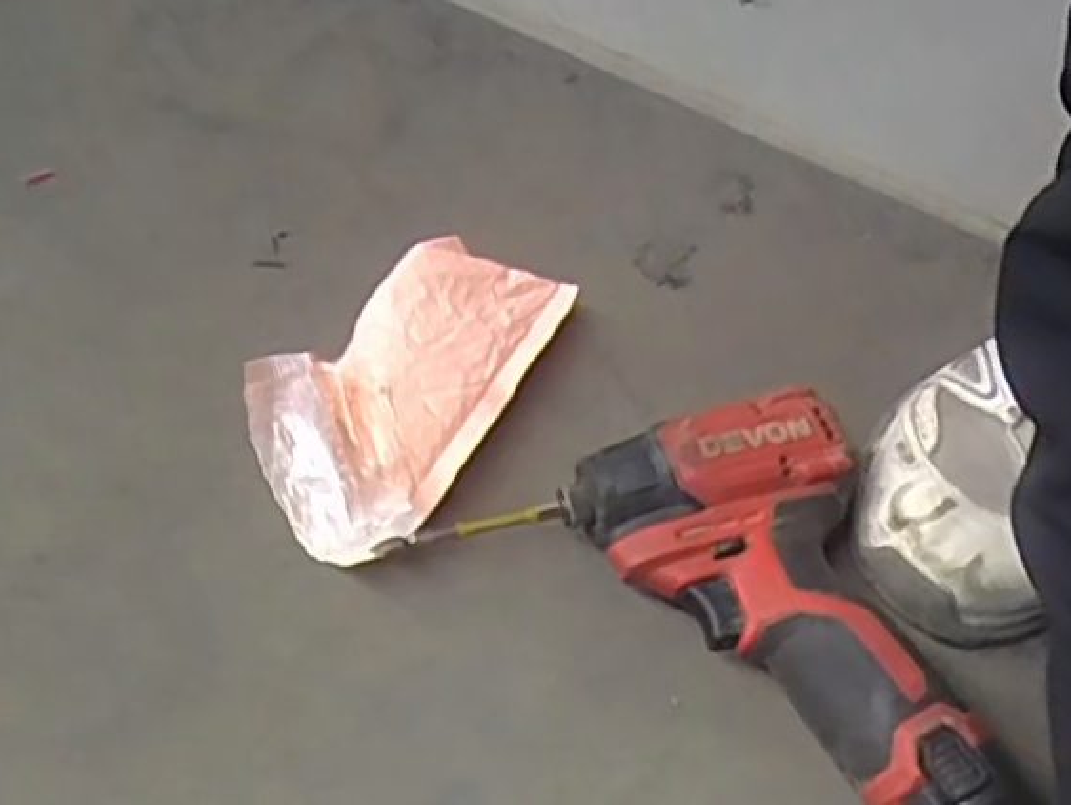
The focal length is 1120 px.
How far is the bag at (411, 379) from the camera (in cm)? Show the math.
Opposite edges: (273, 497), (576, 285)
True size ≈ 17.4 cm
Apparent size = √((576 - 273)² + (497 - 285)²) = 370 px
Distance = focal length × true size / apparent size = 1120 × 17.4 / 370 = 52.7 cm
